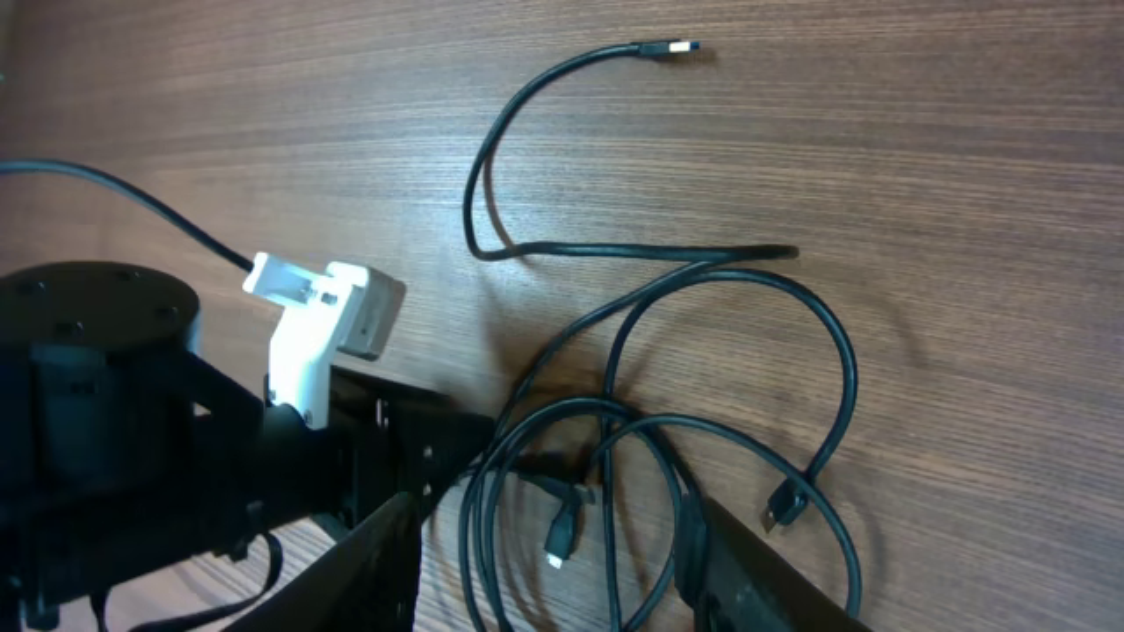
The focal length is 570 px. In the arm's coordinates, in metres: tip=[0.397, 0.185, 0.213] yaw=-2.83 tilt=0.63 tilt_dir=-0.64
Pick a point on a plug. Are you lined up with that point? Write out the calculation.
Plug: pixel (785, 506)
Going straight down, the gripper lands at: (723, 410)
Gap right in the picture ≈ 0.030 m
Gap up in the picture ≈ -0.045 m
Picture right, in the arm's axes = (cos(yaw), sin(yaw)) = (cos(-2.83), sin(-2.83)) = (-0.952, -0.307)
Picture up, in the arm's axes = (-sin(yaw), cos(yaw)) = (0.307, -0.952)
Move = gap right × picture right + gap up × picture up = 0.030 × (-0.952, -0.307) + (-0.045) × (0.307, -0.952) = (-0.042, 0.034) m
New position = tip + move = (0.397, 0.185) + (-0.042, 0.034) = (0.355, 0.219) m
Length of the move = √((-0.042)² + 0.034²) = 0.054 m
Lined up (within 0.02 m)? 0.054 ≥ 0.02, so no
